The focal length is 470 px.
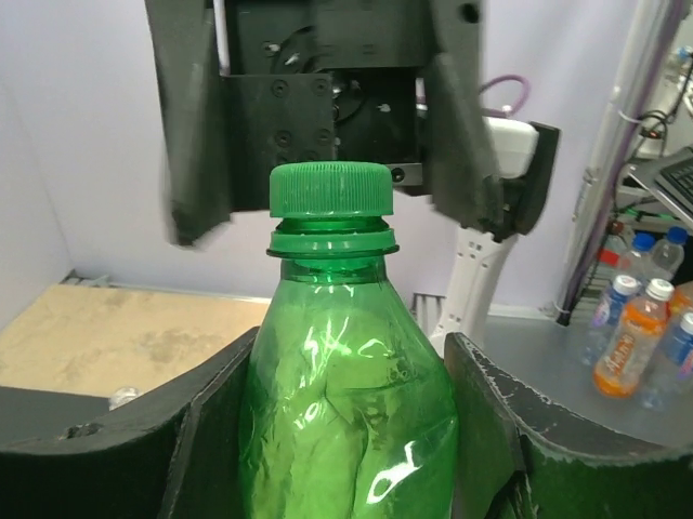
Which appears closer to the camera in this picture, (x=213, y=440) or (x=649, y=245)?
(x=213, y=440)

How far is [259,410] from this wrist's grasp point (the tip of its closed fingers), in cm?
5.1

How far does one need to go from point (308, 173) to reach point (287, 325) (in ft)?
0.113

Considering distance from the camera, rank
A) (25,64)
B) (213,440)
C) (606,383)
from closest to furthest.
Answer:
1. (213,440)
2. (606,383)
3. (25,64)

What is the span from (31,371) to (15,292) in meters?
0.180

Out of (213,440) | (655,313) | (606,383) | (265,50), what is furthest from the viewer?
(606,383)

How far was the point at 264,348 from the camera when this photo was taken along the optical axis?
0.110 m

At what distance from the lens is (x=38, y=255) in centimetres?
93.4

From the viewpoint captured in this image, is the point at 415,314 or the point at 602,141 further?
the point at 415,314

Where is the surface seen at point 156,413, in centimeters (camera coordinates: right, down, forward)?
(-3.3, 2.7, 8.3)

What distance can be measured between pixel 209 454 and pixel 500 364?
2.640 ft

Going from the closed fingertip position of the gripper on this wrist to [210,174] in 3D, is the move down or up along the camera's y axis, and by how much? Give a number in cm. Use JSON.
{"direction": "up", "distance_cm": 4.7}

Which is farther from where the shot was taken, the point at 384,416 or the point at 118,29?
the point at 118,29

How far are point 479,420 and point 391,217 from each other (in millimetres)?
804

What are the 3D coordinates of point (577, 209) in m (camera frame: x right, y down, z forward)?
(0.425, -0.092, 0.824)

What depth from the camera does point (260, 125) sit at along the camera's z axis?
7.13 inches

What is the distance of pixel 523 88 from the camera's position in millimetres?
731

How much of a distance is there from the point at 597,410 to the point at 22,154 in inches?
42.52

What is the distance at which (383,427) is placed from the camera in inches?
3.91

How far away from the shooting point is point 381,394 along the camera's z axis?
0.329 ft

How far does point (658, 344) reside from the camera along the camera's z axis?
2.240 ft

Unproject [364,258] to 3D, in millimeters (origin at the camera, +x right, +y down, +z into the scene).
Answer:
(4, 0, 109)

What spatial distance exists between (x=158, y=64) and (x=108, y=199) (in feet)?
2.934

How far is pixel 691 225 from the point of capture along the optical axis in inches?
23.56

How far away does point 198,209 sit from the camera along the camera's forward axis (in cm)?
11.0

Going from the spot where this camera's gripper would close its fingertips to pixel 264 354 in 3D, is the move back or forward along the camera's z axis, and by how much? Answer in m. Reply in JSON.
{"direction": "back", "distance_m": 0.039}

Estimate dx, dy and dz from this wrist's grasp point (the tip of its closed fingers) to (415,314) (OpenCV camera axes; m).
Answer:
(0.137, 0.086, 0.797)
